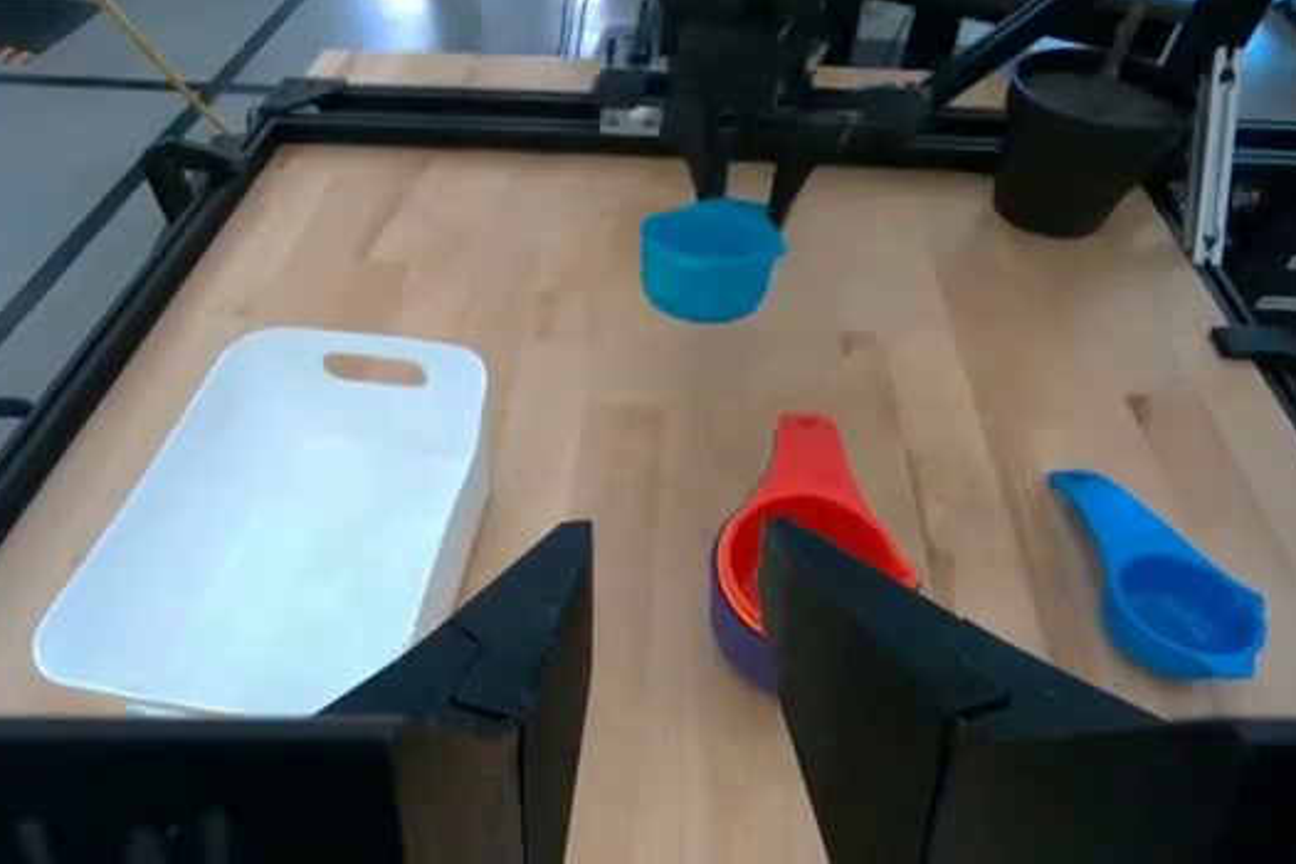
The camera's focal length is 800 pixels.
**Question:** How much distance separates the camera from the blue cup at pixel (712, 243), in inches?
**Answer:** 17.0 inches

**Question:** Do you know how wide the blue cup at pixel (712, 243) is, in inches?
**Answer:** 2.7 inches

